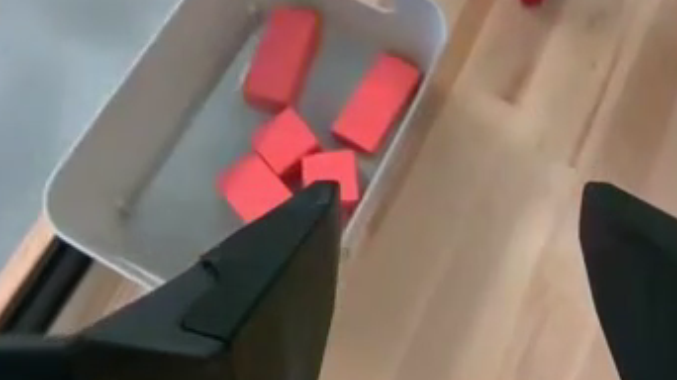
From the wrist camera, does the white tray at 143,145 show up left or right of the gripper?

I'm going with left.

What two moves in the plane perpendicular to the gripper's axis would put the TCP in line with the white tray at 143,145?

Go 6.5 inches left and 3.6 inches down.

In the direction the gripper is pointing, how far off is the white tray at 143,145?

Still 9.3 inches.

